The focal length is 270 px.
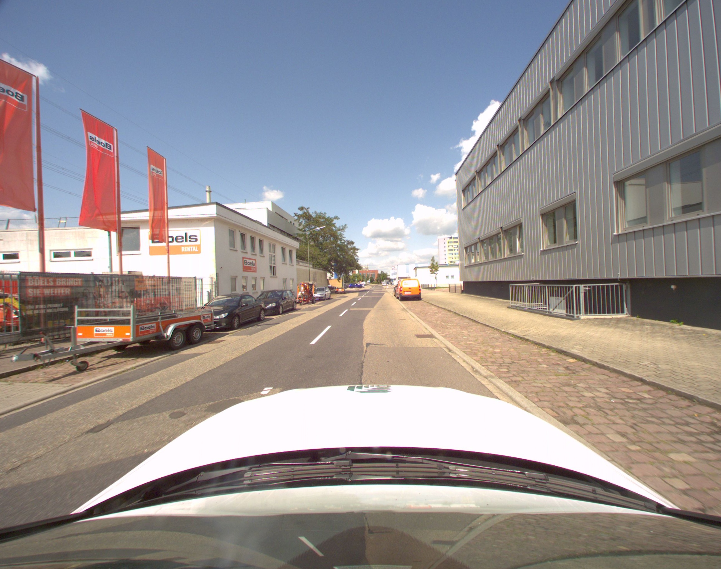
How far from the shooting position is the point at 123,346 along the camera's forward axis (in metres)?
6.20

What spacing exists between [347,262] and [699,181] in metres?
42.6

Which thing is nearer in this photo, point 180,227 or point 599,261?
point 599,261

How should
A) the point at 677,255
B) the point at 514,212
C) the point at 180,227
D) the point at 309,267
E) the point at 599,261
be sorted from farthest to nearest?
1. the point at 309,267
2. the point at 180,227
3. the point at 514,212
4. the point at 599,261
5. the point at 677,255

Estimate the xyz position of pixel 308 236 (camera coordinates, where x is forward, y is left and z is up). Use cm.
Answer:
(4764, 1008, 809)

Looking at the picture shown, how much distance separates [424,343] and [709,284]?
6.45 meters

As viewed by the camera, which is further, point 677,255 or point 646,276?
point 646,276

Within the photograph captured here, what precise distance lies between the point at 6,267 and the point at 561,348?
90.3ft

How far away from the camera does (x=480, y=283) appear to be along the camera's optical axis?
2037cm

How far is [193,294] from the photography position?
13.9 m

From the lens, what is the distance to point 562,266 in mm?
10540

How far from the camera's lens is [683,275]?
20.7 feet

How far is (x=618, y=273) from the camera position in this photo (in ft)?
26.4

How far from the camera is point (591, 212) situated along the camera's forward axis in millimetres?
8985

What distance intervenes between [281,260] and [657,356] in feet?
82.1

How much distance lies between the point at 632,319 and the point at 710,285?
6.08 feet

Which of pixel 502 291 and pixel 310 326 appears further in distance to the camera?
pixel 502 291

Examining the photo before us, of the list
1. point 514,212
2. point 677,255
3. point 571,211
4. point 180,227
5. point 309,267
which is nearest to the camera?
point 677,255

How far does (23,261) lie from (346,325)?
20567mm

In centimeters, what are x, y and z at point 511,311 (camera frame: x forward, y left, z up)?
(1109, -602, -118)

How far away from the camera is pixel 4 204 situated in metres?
7.59

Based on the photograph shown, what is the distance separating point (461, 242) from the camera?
78.3 ft

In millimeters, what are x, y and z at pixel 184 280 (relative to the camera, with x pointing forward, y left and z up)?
(13322, 8939, 114)
